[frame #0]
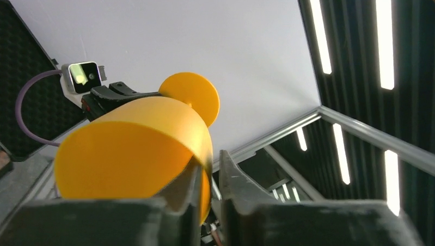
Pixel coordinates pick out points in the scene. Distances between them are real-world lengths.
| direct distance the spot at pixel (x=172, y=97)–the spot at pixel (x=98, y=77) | 5.8 in |
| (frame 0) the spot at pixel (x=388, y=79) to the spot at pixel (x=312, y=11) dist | 38.1 in |
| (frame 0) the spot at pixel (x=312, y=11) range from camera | 89.8 in |
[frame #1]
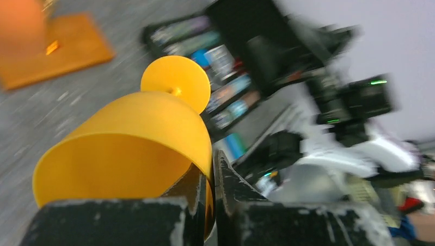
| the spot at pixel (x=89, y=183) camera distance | 5.4 in |
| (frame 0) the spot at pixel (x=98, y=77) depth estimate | 13.5 in |
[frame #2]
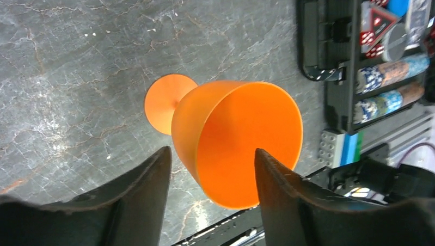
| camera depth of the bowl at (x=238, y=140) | 7.9 in |
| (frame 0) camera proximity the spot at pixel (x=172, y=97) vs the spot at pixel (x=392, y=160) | the spot at pixel (x=172, y=97) |
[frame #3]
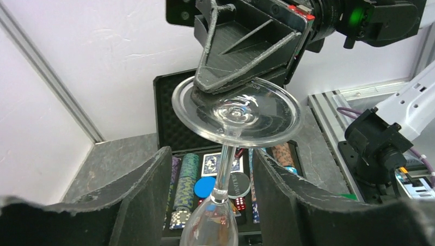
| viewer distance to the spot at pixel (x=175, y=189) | 19.5 in |
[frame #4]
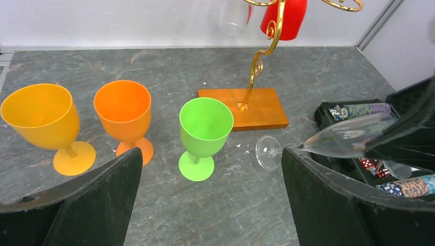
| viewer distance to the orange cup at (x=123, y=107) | 16.1 in |
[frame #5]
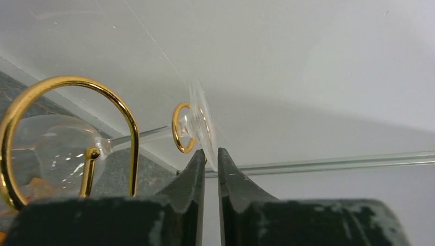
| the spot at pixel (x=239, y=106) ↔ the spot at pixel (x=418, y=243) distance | 21.4 in |
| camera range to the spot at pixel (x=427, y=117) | 18.6 in |
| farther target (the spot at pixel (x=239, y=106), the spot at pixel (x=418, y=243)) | the spot at pixel (x=418, y=243) |
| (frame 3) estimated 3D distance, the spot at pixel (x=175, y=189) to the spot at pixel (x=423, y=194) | 18.3 in |
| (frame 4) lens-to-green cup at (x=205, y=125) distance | 16.7 in |
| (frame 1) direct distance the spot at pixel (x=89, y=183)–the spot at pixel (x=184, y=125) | 2.8 in |
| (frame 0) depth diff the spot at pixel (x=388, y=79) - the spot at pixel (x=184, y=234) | 69.4 in |
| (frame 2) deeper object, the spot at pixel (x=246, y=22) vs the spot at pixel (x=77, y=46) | the spot at pixel (x=246, y=22) |
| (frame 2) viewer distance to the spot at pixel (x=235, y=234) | 15.3 in |
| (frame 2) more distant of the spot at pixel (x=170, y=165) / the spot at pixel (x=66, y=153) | the spot at pixel (x=66, y=153) |
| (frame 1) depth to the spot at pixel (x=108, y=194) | 5.7 in |
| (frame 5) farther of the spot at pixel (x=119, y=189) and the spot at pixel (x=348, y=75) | the spot at pixel (x=119, y=189) |
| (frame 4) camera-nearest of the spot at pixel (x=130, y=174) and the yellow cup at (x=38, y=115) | the spot at pixel (x=130, y=174) |
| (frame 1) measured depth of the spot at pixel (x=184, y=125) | 4.6 in |
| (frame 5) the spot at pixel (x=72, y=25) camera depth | 12.4 in |
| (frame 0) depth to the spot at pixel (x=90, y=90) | 12.1 in |
